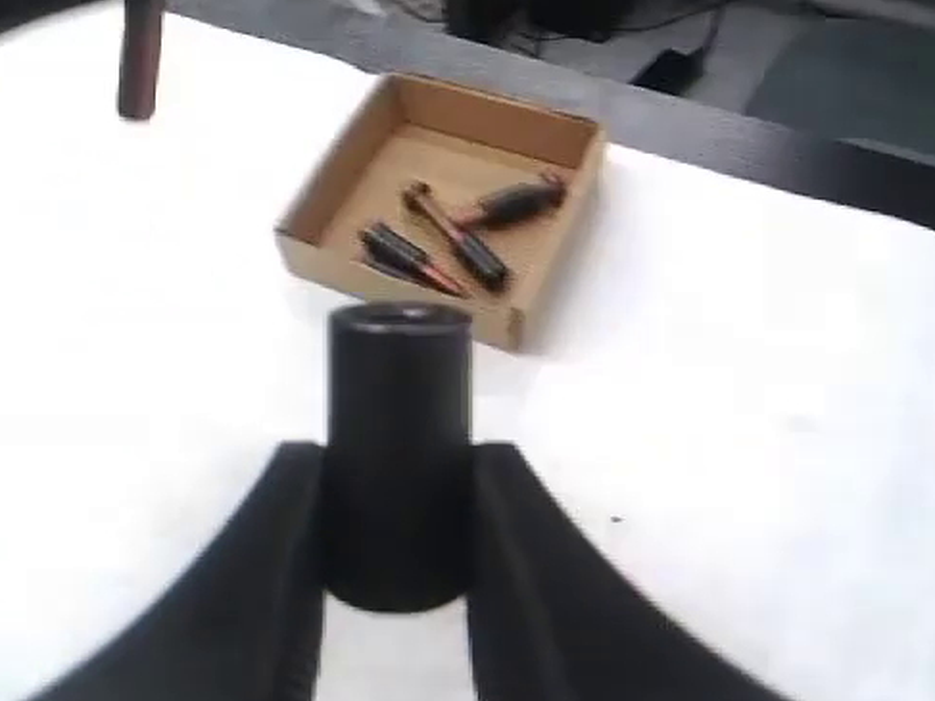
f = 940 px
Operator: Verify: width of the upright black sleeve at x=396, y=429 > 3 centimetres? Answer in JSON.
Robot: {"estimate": false}
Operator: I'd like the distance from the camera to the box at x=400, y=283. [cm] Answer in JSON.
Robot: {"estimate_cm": 51.9}
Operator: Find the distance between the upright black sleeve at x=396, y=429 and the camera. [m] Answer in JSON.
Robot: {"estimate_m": 0.109}
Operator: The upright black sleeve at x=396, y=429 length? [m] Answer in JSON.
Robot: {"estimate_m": 0.036}
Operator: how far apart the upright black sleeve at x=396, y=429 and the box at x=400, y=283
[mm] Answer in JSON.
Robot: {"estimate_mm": 411}
